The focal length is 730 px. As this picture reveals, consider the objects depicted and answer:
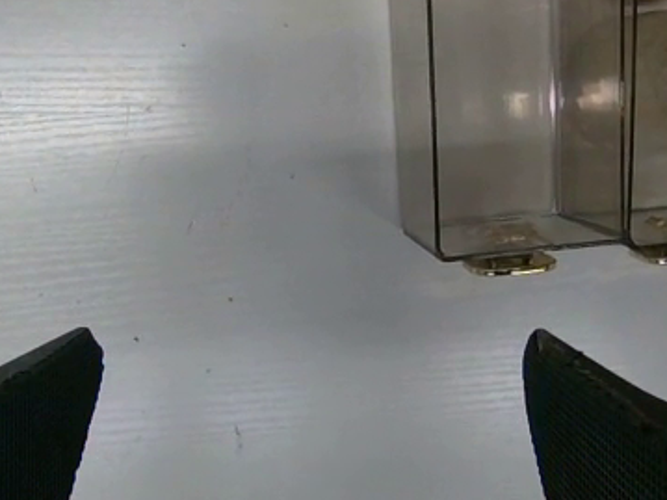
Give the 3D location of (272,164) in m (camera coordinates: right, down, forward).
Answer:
(-0.028, -0.038, 0.330)

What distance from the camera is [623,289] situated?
0.371 meters

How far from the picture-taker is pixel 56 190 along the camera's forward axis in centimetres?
31.7

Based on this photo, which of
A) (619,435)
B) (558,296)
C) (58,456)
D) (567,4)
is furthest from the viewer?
(558,296)

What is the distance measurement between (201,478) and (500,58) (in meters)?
0.245

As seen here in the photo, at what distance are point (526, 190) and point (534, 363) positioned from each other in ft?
0.744

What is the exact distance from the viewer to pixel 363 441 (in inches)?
14.31

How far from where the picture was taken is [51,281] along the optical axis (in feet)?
1.063

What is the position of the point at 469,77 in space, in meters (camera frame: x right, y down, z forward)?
(0.062, -0.079, 0.336)

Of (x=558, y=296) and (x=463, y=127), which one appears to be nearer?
(x=463, y=127)

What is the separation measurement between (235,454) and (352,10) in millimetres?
215

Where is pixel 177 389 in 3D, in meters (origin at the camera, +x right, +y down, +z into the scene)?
(-0.073, 0.066, 0.343)

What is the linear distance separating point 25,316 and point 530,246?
8.71 inches

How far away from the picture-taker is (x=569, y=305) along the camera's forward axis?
0.367 metres

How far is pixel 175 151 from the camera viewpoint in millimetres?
322

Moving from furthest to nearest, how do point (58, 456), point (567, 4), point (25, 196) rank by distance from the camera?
1. point (567, 4)
2. point (25, 196)
3. point (58, 456)

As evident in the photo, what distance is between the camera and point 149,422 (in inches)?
13.55

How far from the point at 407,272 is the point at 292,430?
0.095m

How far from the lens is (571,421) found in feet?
0.378

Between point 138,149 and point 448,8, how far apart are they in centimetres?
15.2

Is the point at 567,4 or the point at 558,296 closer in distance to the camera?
the point at 567,4

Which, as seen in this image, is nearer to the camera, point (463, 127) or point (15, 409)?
point (15, 409)

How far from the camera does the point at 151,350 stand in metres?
0.337
